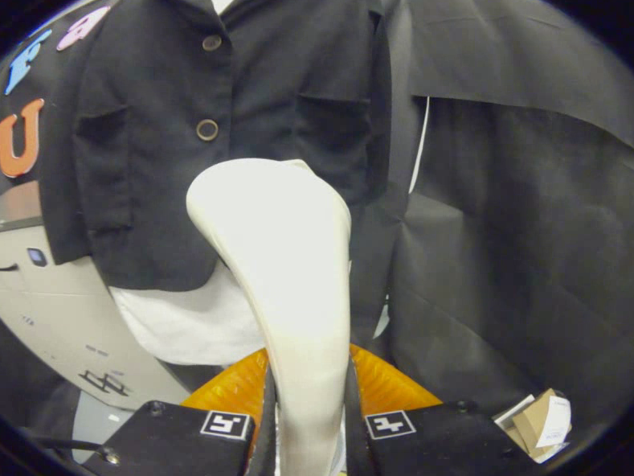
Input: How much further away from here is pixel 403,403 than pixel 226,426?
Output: About 2 cm
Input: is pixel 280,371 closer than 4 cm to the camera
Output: No
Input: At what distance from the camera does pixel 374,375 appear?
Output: About 10 cm
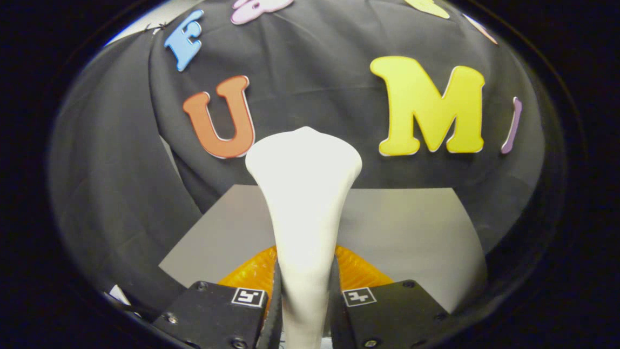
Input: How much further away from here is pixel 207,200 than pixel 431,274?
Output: About 50 cm
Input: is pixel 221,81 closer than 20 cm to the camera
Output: No
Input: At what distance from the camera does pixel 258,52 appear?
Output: About 33 cm
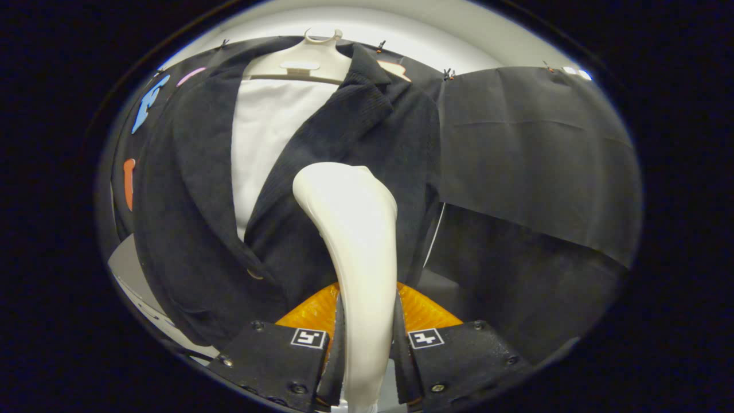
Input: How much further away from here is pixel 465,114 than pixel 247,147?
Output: About 45 cm
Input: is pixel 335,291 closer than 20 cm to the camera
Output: Yes
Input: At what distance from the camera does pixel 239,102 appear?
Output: About 11 cm
